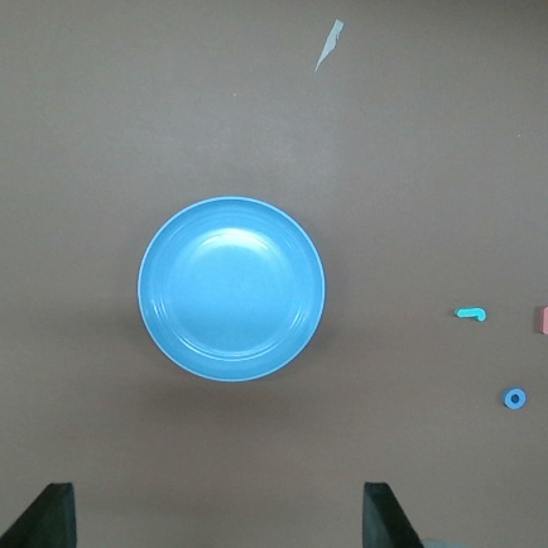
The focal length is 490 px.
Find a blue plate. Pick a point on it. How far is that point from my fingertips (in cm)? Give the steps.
Where the fingertips would meet: pixel (220, 493), depth ≈ 16.4 cm
Blue plate: pixel (232, 288), depth ≈ 53.6 cm
Forward = object depth - fingertip depth = 53.6 - 16.4 = 37.2 cm
Right of the fingertips ≈ -1.0 cm
Down from the fingertips ≈ -8.4 cm
Total distance = sqrt(forward^2 + right^2 + down^2) = sqrt(37.2^2 + (-1.0)^2 + (-8.4)^2) = 38.1 cm
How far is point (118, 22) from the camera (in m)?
0.492
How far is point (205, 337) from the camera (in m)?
0.543
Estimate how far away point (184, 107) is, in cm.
50.8
